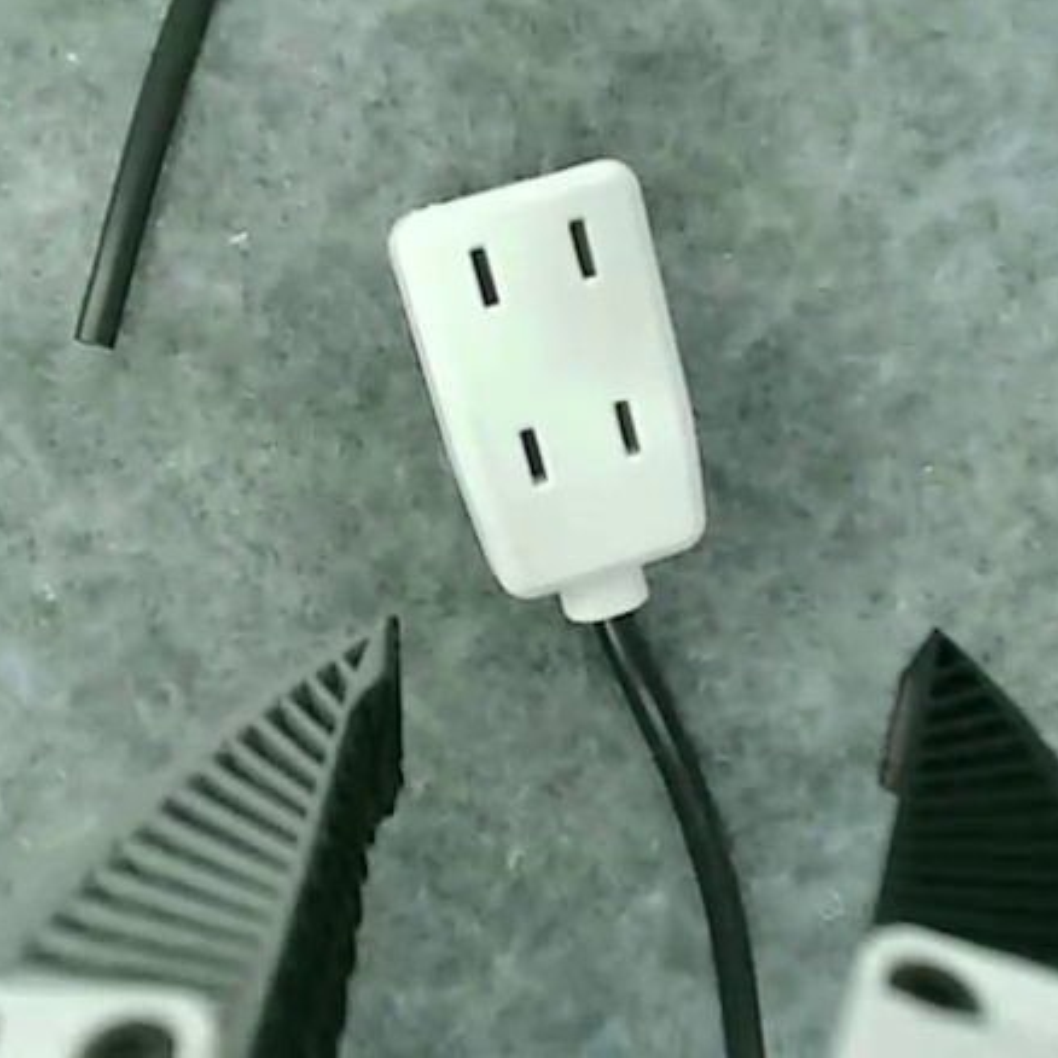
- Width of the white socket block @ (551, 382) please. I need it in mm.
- My estimate is 30mm.
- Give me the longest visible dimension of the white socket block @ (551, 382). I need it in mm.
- Best guess, 57mm.
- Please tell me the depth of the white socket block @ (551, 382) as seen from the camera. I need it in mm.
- Its depth is about 129mm.
